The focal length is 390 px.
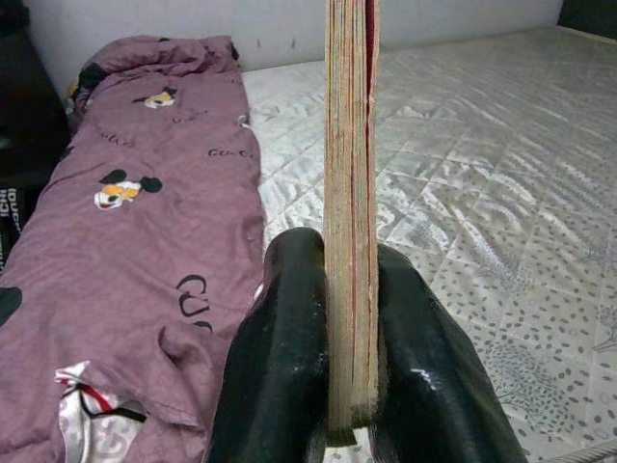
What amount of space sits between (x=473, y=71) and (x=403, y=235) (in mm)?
849

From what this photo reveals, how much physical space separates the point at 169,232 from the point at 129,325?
0.18 m

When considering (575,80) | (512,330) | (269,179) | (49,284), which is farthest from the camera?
(575,80)

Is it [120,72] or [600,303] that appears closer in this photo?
[600,303]

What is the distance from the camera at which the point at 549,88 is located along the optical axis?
107.1cm

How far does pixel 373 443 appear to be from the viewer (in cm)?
6.8

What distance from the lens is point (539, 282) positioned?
53.0 centimetres

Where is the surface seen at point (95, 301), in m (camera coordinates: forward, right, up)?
(0.537, -0.292, -0.098)

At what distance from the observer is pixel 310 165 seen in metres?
0.83

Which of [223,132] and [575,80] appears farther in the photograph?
[575,80]

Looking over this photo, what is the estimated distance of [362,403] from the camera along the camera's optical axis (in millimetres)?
65

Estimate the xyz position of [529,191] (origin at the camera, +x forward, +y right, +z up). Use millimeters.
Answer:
(693, 394, 69)

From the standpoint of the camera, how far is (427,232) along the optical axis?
0.63 metres

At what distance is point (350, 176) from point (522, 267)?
0.57m

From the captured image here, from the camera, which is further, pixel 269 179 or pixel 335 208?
pixel 269 179

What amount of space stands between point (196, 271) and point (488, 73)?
1.10m

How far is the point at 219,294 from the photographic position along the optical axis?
515 mm

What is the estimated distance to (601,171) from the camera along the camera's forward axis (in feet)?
2.39

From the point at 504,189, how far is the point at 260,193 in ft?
1.48

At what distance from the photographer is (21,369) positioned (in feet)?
1.51

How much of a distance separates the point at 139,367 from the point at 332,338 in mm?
341

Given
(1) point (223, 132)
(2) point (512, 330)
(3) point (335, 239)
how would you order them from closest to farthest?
(3) point (335, 239)
(2) point (512, 330)
(1) point (223, 132)

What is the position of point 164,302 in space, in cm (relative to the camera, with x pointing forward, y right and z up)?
(51.6, -19.0, -9.6)
